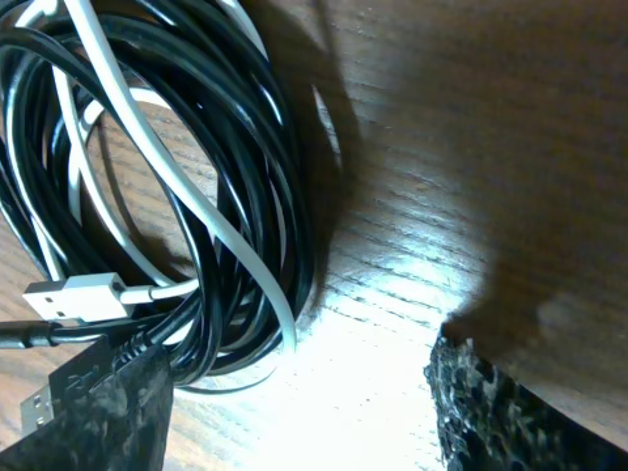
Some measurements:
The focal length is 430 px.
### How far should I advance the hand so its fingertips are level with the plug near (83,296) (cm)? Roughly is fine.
The plug near (83,296) is 2 centimetres ahead.

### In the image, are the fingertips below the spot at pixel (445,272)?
Yes.

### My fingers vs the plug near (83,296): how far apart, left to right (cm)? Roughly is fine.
Probably 5 centimetres to the left.

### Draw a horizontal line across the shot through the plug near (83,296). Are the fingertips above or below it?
The fingertips appear below the plug near (83,296) in the shot.

